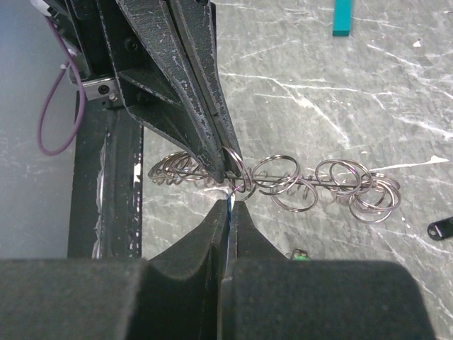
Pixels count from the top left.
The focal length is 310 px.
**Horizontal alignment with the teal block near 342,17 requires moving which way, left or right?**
right

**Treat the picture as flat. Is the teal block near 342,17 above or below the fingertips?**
above

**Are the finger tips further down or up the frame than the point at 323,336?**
up

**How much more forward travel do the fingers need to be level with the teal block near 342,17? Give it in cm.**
40.2

